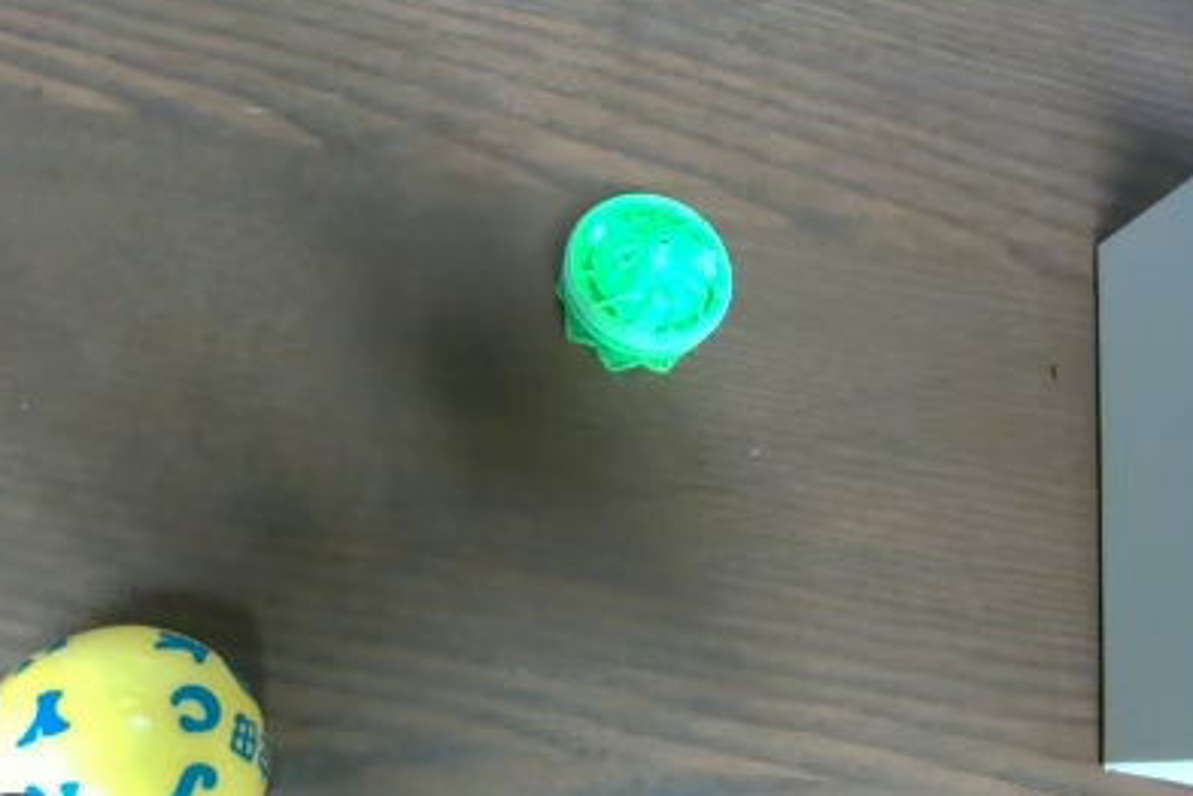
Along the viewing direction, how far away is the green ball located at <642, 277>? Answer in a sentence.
Relative to the camera, the green ball located at <642, 277> sits at a depth of 29.0 cm.
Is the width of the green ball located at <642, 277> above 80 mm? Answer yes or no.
No.
